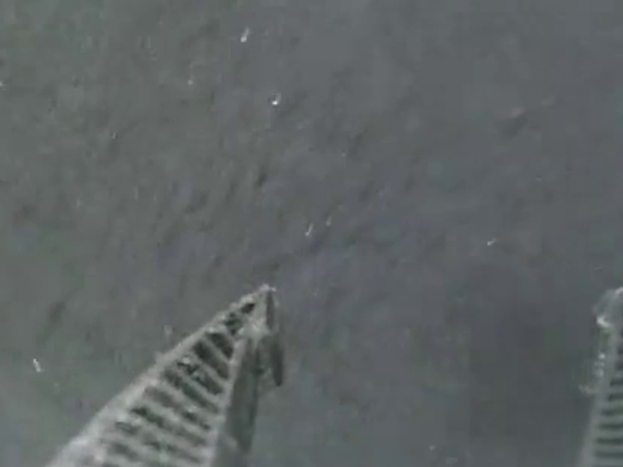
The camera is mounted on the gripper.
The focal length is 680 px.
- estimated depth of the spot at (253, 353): 118mm
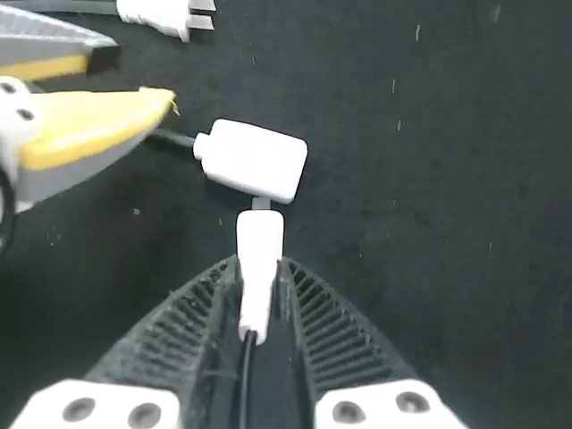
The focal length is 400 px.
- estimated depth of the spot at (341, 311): 102mm
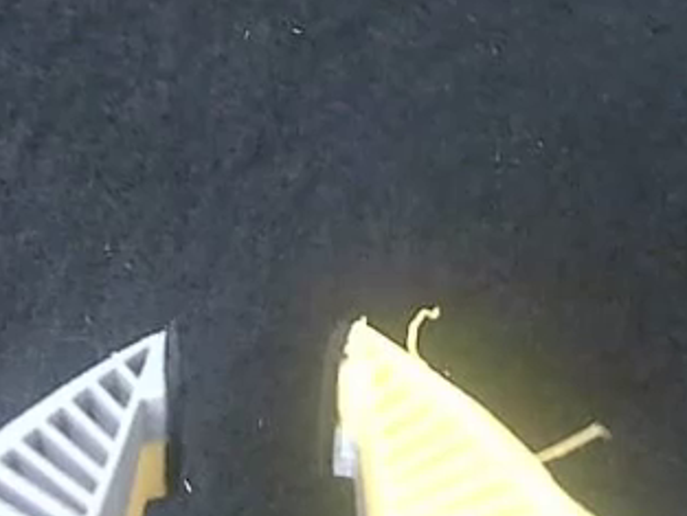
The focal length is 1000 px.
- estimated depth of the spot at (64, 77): 189mm
